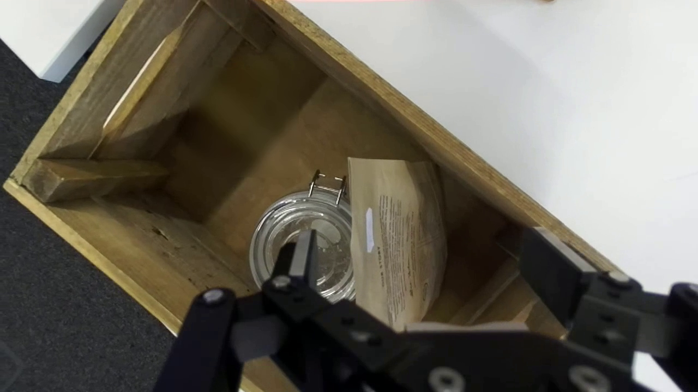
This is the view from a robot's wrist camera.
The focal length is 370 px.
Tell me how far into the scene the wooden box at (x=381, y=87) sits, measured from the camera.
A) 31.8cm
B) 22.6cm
B
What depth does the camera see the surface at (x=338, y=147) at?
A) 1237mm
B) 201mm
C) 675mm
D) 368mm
D
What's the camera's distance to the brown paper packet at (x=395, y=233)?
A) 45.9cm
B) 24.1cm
B
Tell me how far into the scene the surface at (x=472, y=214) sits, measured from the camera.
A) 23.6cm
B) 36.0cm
B
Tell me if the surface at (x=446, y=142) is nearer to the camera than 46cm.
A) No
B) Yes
B
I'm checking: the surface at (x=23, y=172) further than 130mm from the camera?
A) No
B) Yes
B
